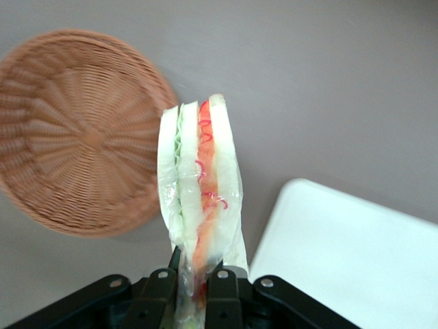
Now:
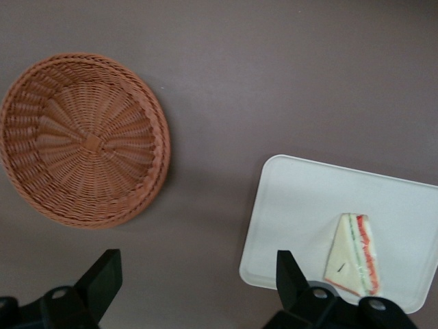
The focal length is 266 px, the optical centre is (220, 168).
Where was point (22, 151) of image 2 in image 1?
[5, 136]
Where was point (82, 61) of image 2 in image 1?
[92, 42]
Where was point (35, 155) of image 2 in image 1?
[22, 142]
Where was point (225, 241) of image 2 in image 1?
hidden
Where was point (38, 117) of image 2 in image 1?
[31, 99]
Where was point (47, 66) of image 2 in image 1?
[49, 42]
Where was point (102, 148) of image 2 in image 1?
[102, 145]
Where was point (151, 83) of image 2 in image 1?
[169, 78]
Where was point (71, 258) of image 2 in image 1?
[51, 263]
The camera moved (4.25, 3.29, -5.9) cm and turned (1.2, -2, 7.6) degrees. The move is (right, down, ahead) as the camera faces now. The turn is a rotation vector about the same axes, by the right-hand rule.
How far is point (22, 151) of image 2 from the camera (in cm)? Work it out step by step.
In image 1: (5, 136)
Lens distortion: small
Corrected for the turn = (5, 136) rotated by (-1.2, 2, -7.6) degrees = (18, 170)
Disparity in y = 170 - 151 = 19 px
Pixels from centre = 170 - 168 = 2 px
Depth = (focal length * move down - pixels from centre * move ahead) / disparity = (266 * 3.29 - 2 * (-5.9)) / 19 = (875.14 - (-11.8)) / 19 = 886.94 / 19 = 46.7 cm
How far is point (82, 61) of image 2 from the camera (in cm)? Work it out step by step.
In image 1: (92, 42)
Lens distortion: small
Corrected for the turn = (92, 42) rotated by (-1.2, 2, -7.6) degrees = (90, 68)
Disparity in x = 90 - 82 = 8 px, too small to triangulate
Estimated depth ~ 41.5 cm
